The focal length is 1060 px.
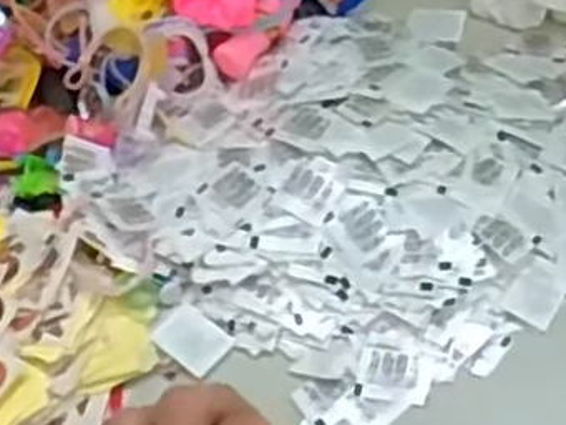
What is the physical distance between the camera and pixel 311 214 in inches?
19.09

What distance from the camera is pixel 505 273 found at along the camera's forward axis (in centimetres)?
46.9

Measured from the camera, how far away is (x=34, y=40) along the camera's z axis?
1.817 ft

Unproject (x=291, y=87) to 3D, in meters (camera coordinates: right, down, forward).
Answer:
(0.005, -0.063, 0.532)

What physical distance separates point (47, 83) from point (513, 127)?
0.248 meters

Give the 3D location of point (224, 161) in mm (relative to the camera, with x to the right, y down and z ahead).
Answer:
(-27, -24, 512)

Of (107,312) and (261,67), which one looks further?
(261,67)

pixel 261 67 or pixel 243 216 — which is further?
pixel 261 67

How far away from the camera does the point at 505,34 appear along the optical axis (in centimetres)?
56.9

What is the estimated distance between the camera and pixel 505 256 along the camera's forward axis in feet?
1.536

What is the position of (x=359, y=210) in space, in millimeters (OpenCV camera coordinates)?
(35, -1, 482)

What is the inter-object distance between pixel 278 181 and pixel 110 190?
0.085 m

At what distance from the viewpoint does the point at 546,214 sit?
0.486 meters

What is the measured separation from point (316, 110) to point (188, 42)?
0.084 metres

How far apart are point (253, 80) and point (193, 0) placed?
0.053 metres

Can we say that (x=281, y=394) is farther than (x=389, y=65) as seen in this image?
No

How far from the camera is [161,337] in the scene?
1.586 feet

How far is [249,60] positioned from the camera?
556 mm

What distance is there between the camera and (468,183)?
484 mm

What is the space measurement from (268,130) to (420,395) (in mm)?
149

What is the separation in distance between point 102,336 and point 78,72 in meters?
0.154
